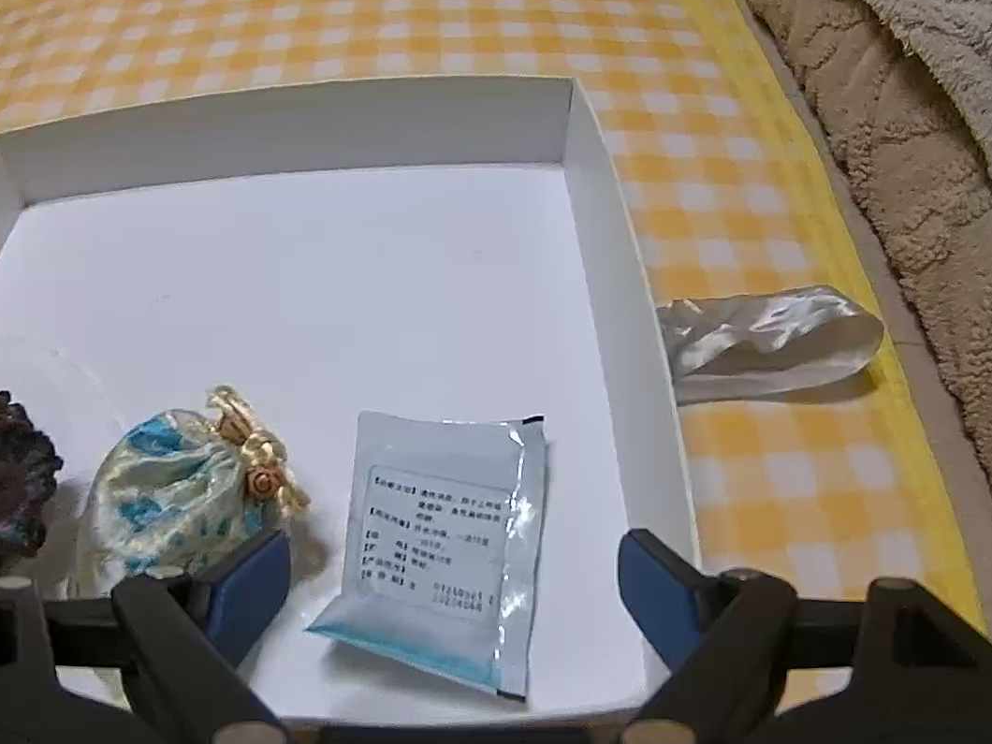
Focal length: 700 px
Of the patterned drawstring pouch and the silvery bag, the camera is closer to the patterned drawstring pouch.
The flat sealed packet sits 217 mm from the camera.
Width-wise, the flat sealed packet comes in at 63 mm.
